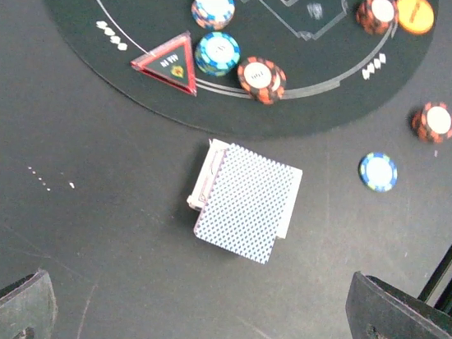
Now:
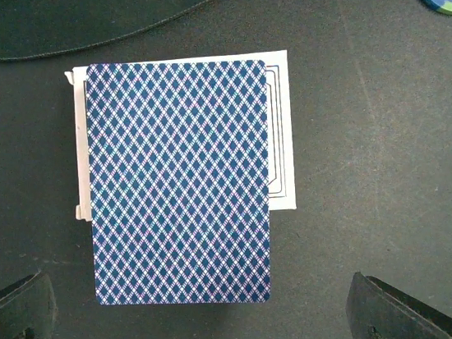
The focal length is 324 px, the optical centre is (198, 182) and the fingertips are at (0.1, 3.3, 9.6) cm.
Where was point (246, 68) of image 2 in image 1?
[288, 170]
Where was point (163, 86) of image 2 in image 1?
[255, 163]
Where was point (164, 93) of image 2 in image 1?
[255, 166]
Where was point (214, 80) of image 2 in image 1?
[275, 169]
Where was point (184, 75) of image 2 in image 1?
[264, 162]
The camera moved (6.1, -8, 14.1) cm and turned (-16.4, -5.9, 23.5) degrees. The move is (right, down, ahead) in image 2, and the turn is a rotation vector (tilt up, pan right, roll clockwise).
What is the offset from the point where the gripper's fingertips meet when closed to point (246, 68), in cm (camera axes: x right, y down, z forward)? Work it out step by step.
In image 1: (288, 170)
Lens distortion: small
With the camera's turn undone = (288, 170) rotated by (16.4, 5.9, -23.5) degrees = (298, 27)
Shift in x = 298 - 246 = 52 px
Pixels from centre = 298 - 198 = 100 px
Depth = (focal length * move right - pixels from centre * move ahead) / shift = (324 * 6.1 - 100 * 14.1) / 52 = (1976.4 - 1410) / 52 = 566.4 / 52 = 10.9 cm
Right of the camera = (x - centre x) * depth / focal length = (246 - 198) * 10.9 / 324 = 1.6 cm
Down from the camera = (y - centre y) * depth / focal length = (68 - 182) * 10.9 / 324 = -3.8 cm
From the fingertips = (right, down, depth) - fingertips = (1.6, -3.8, 10.9) - (0.1, 3.3, 9.6) = (1.5, -7.1, 1.3) cm
Would closing now pinch that exact spot? no
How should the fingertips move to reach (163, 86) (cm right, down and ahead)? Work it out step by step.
In image 1: (255, 163)
Lens distortion: small
With the camera's turn undone = (255, 163) rotated by (16.4, 5.9, -23.5) degrees = (261, 35)
Shift in x = 261 - 163 = 98 px
Pixels from centre = 261 - 198 = 63 px
Depth = (focal length * move right - pixels from centre * move ahead) / shift = (324 * 6.1 - 63 * 14.1) / 98 = (1976.4 - 888.3) / 98 = 1088.1 / 98 = 11.1 cm
Right of the camera = (x - centre x) * depth / focal length = (163 - 198) * 11.1 / 324 = -1.2 cm
Down from the camera = (y - centre y) * depth / focal length = (86 - 182) * 11.1 / 324 = -3.3 cm
From the fingertips = (right, down, depth) - fingertips = (-1.2, -3.3, 11.1) - (0.1, 3.3, 9.6) = (-1.3, -6.6, 1.5) cm
Would closing now pinch that exact spot? no
